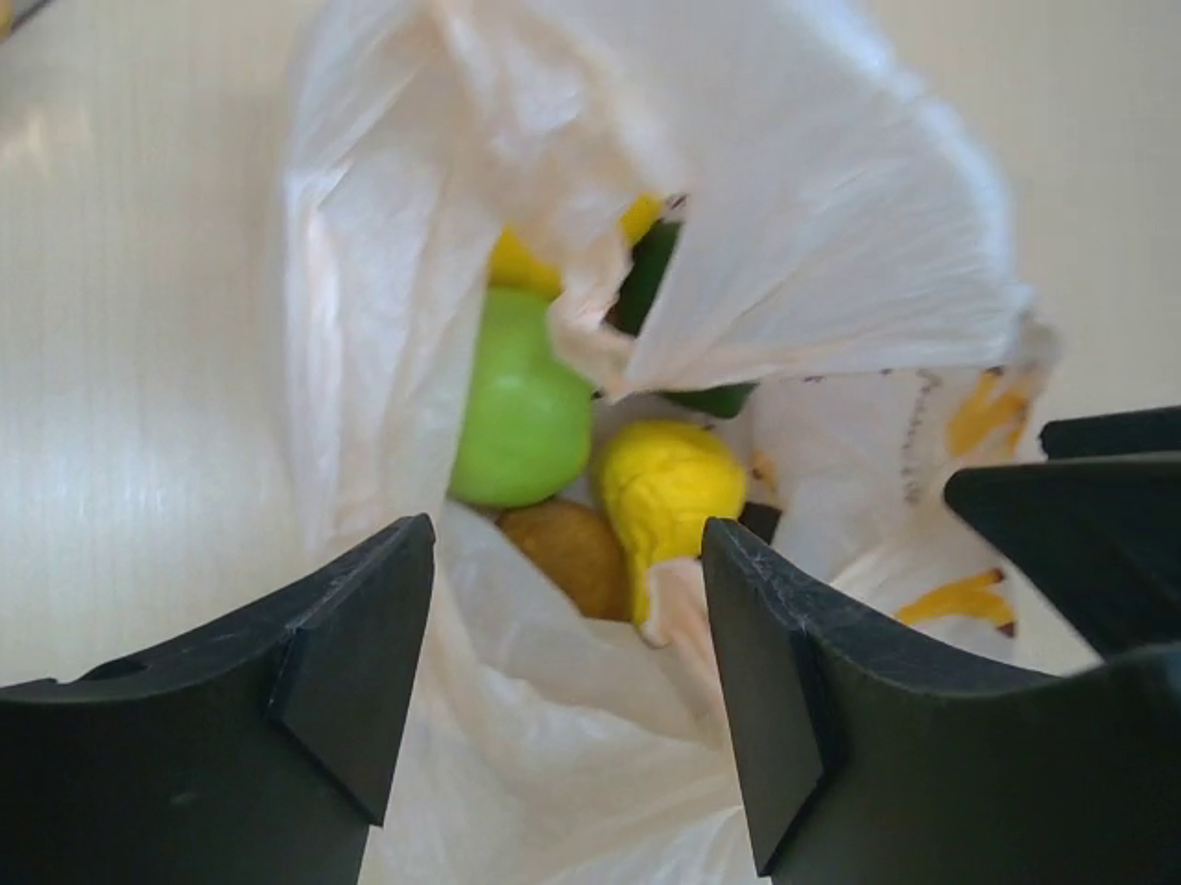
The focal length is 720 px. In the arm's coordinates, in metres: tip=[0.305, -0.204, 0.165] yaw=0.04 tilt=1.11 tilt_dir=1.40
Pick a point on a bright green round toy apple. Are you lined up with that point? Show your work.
Bright green round toy apple: at (530, 410)
Spot straight below the gripper: (426, 558)
Error right in the picture ≈ 0.022 m
Error up in the picture ≈ 0.049 m
Picture right, in the arm's axes = (cos(yaw), sin(yaw)) = (cos(0.04), sin(0.04)) = (0.999, 0.040)
Picture up, in the arm's axes = (-sin(yaw), cos(yaw)) = (-0.040, 0.999)
Move = error right × picture right + error up × picture up = 0.022 × (0.999, 0.040) + 0.049 × (-0.040, 0.999) = (0.020, 0.050) m
Target = tip + move = (0.305, -0.204) + (0.020, 0.050) = (0.325, -0.154) m
Length of the move = √(0.020² + 0.050²) = 0.054 m
Lined up (within 0.02 m)? 0.054 ≥ 0.02, so no
